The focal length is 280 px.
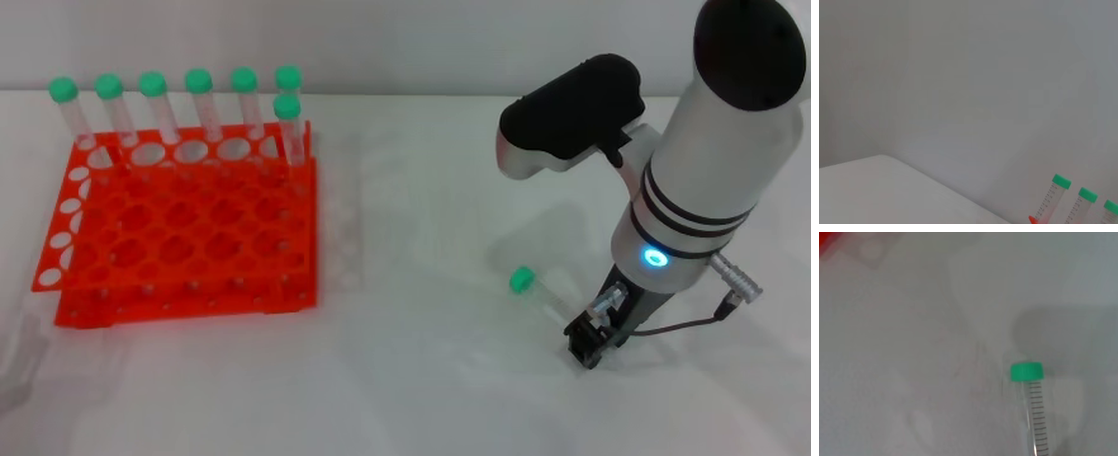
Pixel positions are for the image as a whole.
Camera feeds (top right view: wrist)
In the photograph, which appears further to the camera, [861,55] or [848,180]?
[861,55]

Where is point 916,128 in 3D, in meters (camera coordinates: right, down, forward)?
(-0.075, 0.024, 0.442)

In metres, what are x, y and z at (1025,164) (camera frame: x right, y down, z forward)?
(0.084, 0.073, 0.403)

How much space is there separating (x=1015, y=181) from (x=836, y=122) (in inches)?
12.00

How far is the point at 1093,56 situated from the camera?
1.211ft

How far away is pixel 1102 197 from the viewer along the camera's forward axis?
382mm

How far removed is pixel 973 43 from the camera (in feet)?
1.34

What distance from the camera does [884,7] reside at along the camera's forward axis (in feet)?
1.44

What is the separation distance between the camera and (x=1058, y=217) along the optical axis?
39.4 cm

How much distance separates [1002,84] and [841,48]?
0.27 meters

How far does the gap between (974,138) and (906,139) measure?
11.0 centimetres

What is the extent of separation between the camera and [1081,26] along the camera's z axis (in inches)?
14.57

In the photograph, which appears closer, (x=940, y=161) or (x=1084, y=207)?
(x=1084, y=207)

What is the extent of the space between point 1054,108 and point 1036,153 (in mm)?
67

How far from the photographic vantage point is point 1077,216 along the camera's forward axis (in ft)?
1.04

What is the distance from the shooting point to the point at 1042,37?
383 mm

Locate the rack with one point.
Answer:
(1033, 219)
